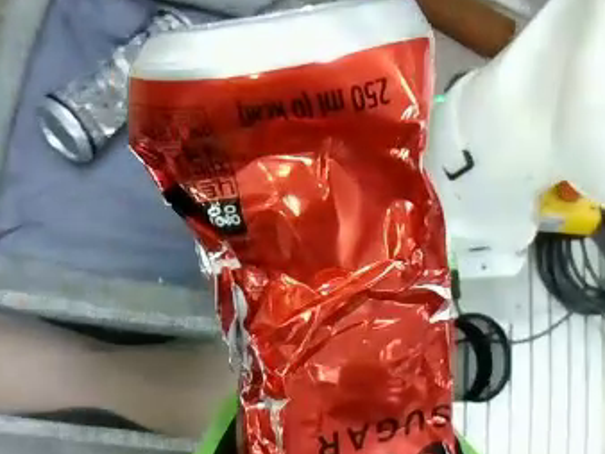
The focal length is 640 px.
[request] what is distance of the red can located at [323, 356] to the camera
[reply] Roughly 4 inches
[request] How far apart, point to point, are pixel [417, 397] and pixel [208, 372]?
[reply] Roughly 12 inches
[request] Measure the red can located at [323, 356] to pixel [136, 281], straight line.
[reply] Roughly 11 inches
[request] Estimate the camera's range to pixel [208, 372].
[reply] Roughly 15 inches
[request] How distant is pixel [337, 176] from pixel [208, 394]?
[reply] Roughly 12 inches
